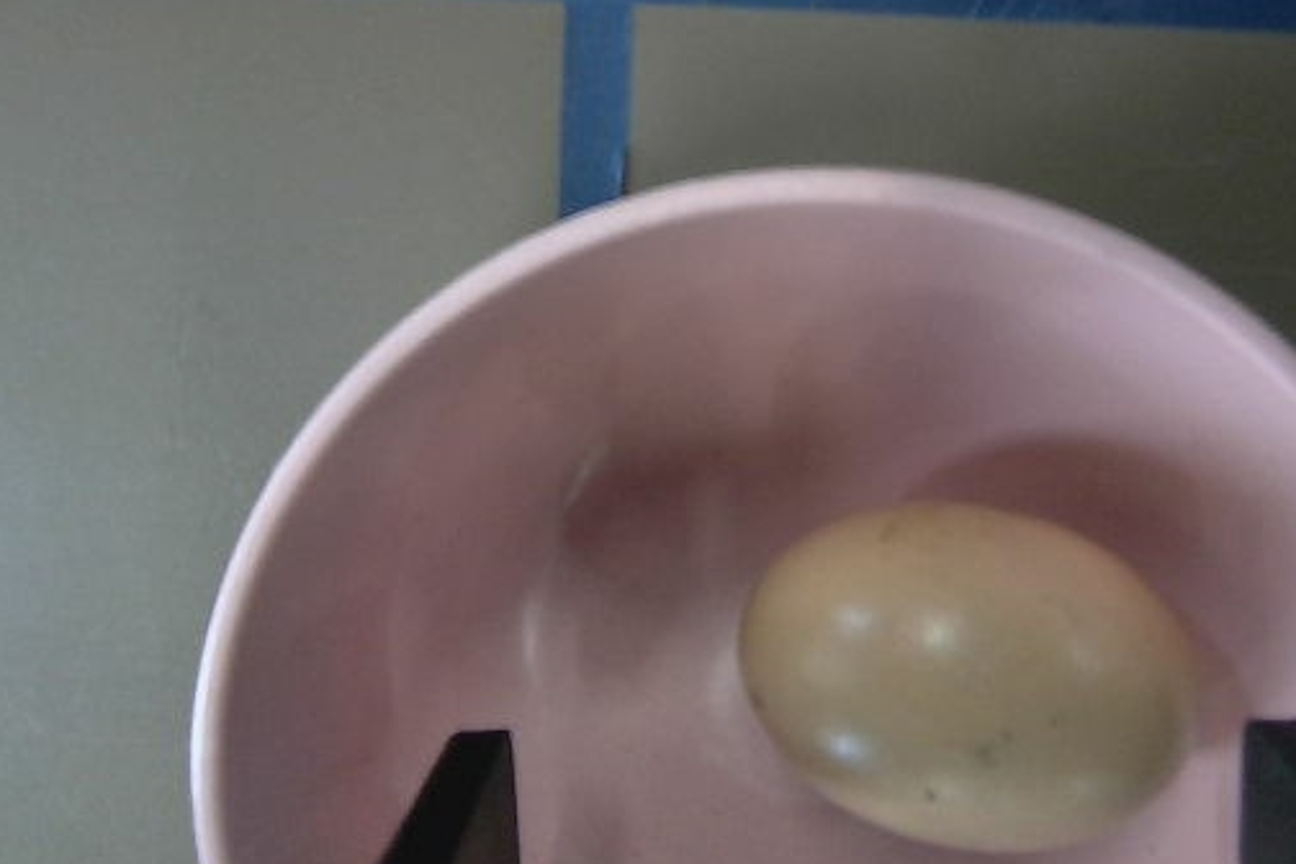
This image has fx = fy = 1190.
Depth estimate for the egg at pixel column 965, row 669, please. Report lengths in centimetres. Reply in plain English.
The egg at pixel column 965, row 669 is at a depth of 14.2 centimetres.
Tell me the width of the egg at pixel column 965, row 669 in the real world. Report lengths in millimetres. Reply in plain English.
Edge to edge, the egg at pixel column 965, row 669 spans 41 millimetres.
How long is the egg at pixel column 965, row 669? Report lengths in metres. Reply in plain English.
Taking its longest dimension, the egg at pixel column 965, row 669 measures about 0.058 metres.
